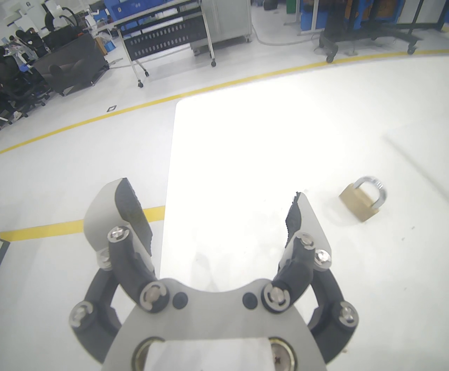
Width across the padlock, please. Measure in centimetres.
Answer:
I'd say 4.1 centimeters.
